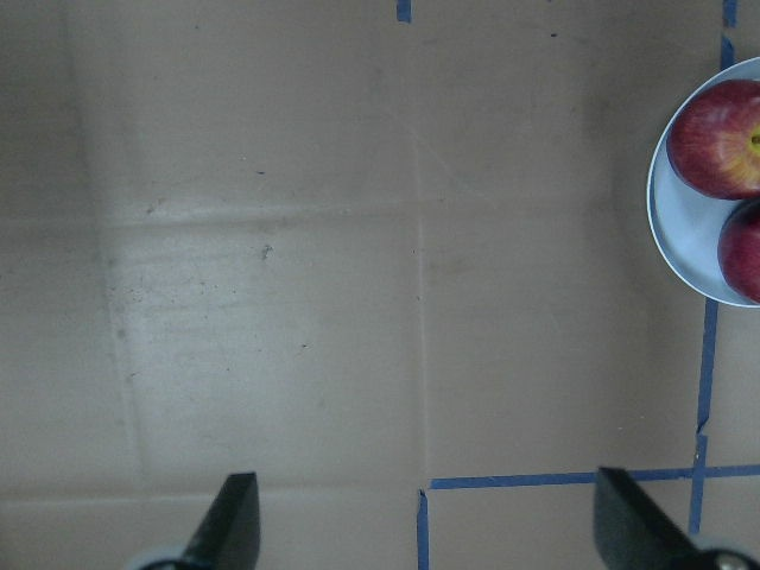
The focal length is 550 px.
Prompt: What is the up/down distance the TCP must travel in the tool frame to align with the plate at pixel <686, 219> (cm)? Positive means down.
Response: -8.4

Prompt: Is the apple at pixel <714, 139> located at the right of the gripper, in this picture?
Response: yes

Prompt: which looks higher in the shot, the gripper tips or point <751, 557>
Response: the gripper tips

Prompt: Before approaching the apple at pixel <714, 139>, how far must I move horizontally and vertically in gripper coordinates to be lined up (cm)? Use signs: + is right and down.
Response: 19.6, -13.3

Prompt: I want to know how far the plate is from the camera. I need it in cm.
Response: 41.8

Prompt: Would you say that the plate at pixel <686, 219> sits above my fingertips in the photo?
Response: yes

